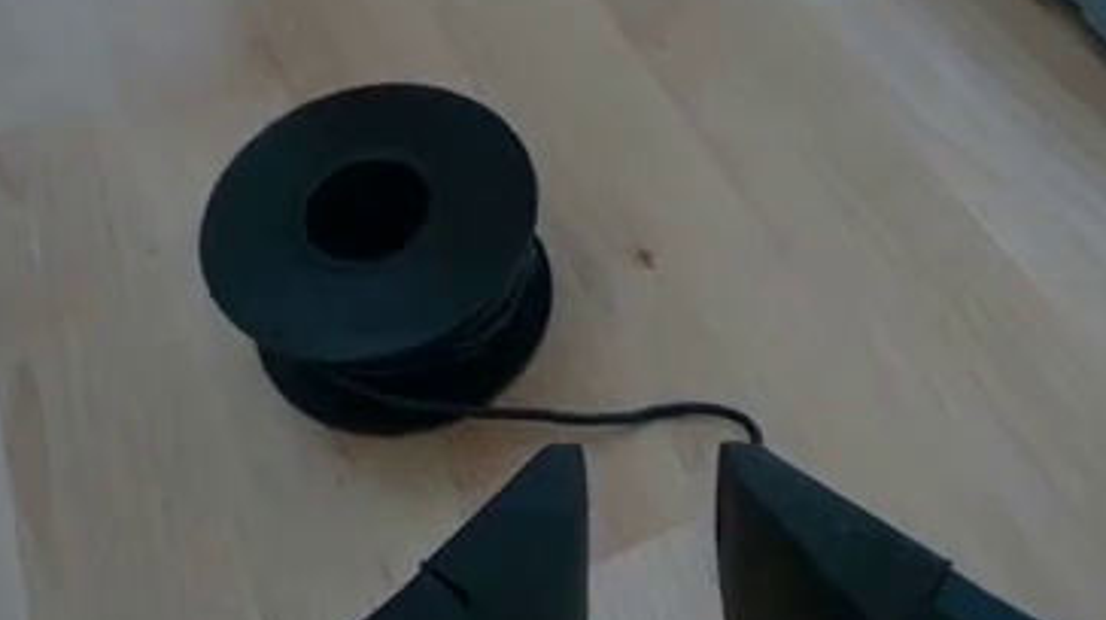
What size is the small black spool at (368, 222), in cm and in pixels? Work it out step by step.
Actual size ≈ 7.1 cm
Opposite edges: (348, 92), (401, 432)
Apparent size = √((401 - 348)² + (432 - 92)²) = 344 px
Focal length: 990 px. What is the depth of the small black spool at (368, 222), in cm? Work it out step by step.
Depth = focal length × actual size / apparent size = 990 × 7.1 / 344 = 20.4 cm
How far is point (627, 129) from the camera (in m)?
0.243
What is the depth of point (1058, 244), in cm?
21.5
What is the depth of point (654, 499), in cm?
19.2
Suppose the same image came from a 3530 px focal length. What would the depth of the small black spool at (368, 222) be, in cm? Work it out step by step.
Depth = focal length × actual size / apparent size = 3530 × 7.1 / 344 = 72.9 cm
